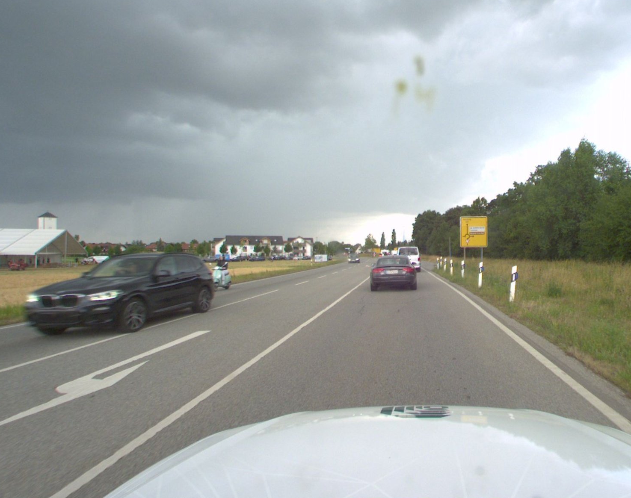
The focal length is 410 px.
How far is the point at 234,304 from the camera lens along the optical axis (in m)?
14.0

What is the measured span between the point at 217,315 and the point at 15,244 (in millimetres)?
95306

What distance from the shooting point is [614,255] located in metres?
21.7

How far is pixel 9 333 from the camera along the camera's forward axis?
35.5ft

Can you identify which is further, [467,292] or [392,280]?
[392,280]

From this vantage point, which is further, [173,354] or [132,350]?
[132,350]

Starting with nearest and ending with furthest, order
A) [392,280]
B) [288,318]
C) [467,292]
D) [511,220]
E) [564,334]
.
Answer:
1. [564,334]
2. [288,318]
3. [467,292]
4. [392,280]
5. [511,220]

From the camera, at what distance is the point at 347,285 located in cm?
2004

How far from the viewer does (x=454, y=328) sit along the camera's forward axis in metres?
7.64

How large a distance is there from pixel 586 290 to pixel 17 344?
13984 millimetres

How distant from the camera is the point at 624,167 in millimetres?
29269

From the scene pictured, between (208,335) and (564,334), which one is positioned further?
(208,335)

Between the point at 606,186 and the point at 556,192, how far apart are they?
4449mm

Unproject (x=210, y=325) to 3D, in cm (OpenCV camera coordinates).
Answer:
(-217, 167, 994)

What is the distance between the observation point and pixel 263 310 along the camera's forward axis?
12.3 meters

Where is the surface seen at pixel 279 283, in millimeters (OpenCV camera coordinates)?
(-1811, 1928, 24674)

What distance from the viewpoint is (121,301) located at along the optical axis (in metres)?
10.4

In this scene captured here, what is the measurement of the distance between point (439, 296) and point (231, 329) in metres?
6.81

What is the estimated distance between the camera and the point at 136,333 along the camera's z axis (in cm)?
953

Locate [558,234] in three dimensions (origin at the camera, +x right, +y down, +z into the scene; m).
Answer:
(19.44, -1.17, 29.97)

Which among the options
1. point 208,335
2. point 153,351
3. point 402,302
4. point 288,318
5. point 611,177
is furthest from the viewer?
point 611,177

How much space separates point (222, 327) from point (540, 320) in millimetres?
6736

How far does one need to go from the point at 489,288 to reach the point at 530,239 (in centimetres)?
2756
